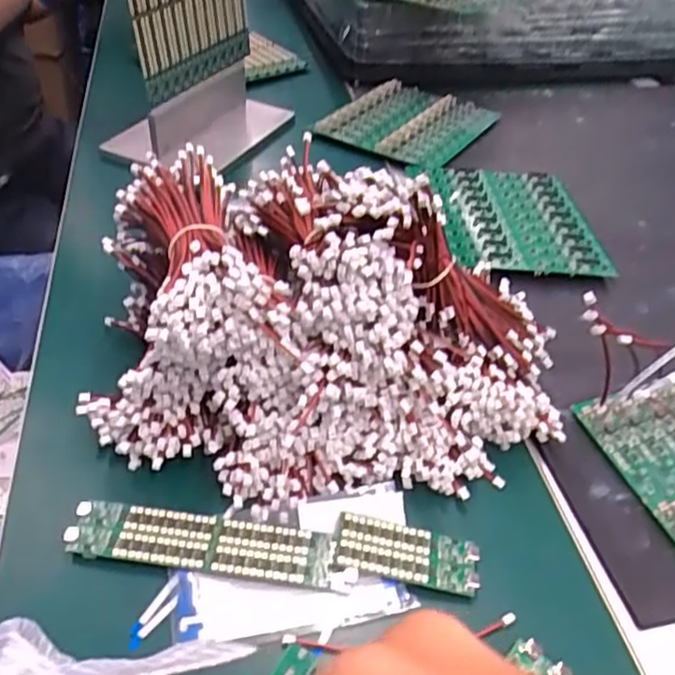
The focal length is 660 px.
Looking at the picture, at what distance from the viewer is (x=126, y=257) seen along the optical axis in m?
0.469

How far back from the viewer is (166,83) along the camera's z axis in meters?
0.643

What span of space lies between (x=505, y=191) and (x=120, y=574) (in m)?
0.515

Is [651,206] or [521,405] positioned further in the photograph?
[651,206]

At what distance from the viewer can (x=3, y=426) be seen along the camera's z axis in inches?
31.45

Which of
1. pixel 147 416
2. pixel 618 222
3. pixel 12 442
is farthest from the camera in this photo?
pixel 12 442

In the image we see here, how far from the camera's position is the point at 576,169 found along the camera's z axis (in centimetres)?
79.8

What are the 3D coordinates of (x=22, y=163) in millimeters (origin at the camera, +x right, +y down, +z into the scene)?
(-413, -229, 860)

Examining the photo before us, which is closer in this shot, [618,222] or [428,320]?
[428,320]

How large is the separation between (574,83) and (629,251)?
39.2 cm

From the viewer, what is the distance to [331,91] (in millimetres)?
885

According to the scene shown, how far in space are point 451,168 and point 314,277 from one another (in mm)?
400

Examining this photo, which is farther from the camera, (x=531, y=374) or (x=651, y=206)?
(x=651, y=206)

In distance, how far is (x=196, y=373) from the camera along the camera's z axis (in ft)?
1.331

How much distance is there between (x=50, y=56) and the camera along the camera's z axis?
142.3 cm

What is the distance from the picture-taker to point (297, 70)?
0.899 metres

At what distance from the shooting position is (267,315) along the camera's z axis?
0.372 m

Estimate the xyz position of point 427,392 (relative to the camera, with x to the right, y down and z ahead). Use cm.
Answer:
(5.4, 3.3, 39.5)

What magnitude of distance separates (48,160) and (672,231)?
771 mm

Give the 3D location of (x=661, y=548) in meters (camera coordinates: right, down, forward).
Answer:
(0.200, 0.130, 0.404)

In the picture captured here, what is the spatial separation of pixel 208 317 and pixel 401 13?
2.042 ft

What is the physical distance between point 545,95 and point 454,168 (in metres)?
0.269

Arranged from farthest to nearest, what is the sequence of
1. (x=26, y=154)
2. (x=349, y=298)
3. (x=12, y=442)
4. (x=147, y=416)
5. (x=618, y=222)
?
(x=26, y=154)
(x=12, y=442)
(x=618, y=222)
(x=147, y=416)
(x=349, y=298)
